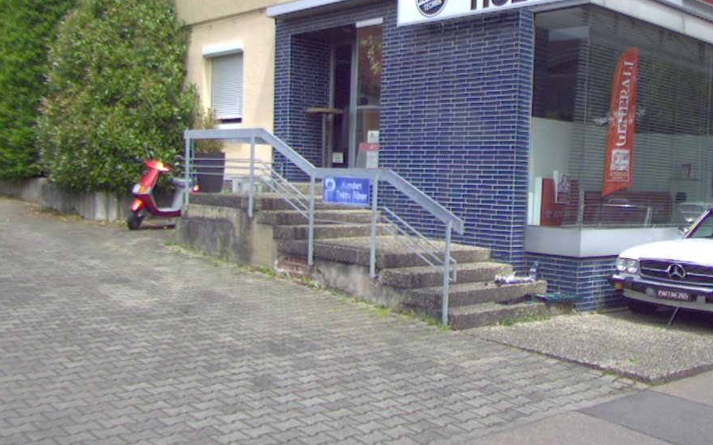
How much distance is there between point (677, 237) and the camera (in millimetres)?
10358

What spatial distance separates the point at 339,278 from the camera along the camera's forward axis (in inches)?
359

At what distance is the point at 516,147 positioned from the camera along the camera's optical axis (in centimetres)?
948

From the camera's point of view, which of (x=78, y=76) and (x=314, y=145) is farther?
(x=78, y=76)

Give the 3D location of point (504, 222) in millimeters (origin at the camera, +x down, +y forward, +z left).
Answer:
(-1, 9615, -1804)

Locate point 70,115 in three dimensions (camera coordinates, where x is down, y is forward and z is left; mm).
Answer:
(-1747, 13718, 4825)

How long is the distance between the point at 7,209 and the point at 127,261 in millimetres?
5307

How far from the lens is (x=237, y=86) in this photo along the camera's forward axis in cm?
1412

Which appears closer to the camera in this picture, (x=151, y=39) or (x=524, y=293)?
(x=524, y=293)

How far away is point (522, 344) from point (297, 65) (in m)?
7.00

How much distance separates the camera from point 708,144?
1167cm

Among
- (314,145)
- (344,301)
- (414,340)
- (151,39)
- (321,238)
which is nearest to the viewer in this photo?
(414,340)

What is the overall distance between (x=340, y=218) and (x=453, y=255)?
1.76 metres

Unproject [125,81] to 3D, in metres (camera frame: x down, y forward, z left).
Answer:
(-2.33, 13.87, 3.95)

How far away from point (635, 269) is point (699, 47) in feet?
13.8

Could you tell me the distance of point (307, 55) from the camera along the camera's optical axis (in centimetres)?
1290

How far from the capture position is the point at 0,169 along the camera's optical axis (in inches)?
632

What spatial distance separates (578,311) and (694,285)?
4.19 feet

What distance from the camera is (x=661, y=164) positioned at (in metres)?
11.8

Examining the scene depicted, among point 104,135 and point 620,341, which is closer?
point 620,341

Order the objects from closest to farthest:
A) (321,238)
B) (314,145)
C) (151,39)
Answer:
1. (321,238)
2. (314,145)
3. (151,39)

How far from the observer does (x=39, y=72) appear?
15645 mm

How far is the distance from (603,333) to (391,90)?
186 inches
